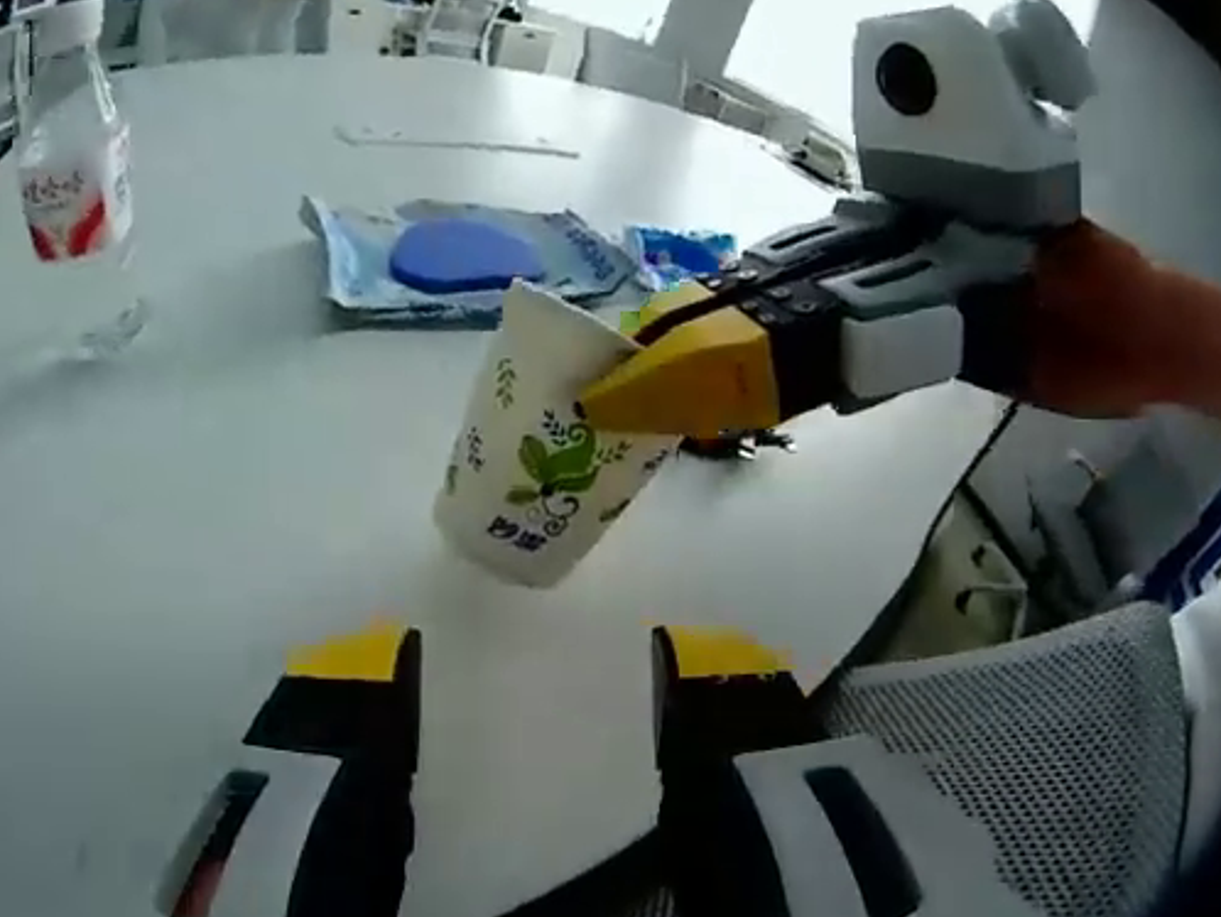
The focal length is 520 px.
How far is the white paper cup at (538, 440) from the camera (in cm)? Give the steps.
Actual size ≈ 5.7 cm
Endpoints: (465, 415), (650, 479)
Size in the image = √((650 - 465)² + (479 - 415)²) = 196 px
Distance = focal length · actual size / size in the image = 520 · 5.7 / 196 = 15.1 cm
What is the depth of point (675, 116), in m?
1.157
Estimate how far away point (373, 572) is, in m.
0.175
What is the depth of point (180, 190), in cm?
31.6
